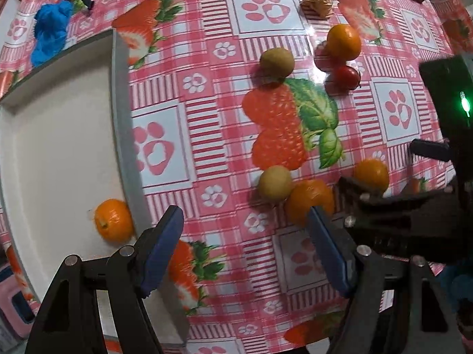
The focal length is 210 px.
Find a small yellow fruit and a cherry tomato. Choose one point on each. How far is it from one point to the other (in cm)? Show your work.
Small yellow fruit: at (275, 183), depth ≈ 15.9 cm
Cherry tomato: at (347, 78), depth ≈ 17.3 cm
Offset in the image plane ≈ 11.9 cm
Depth offset = 17.3 − 15.9 = 1.4 cm
Total distance = √(offset in the image plane² + depth offset²) = √(11.9² + 1.4²) = 12.0 cm
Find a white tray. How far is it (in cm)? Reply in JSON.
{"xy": [65, 141], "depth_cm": 16.5}
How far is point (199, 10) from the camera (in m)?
0.183
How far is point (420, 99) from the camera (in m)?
0.199
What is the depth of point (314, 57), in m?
0.190
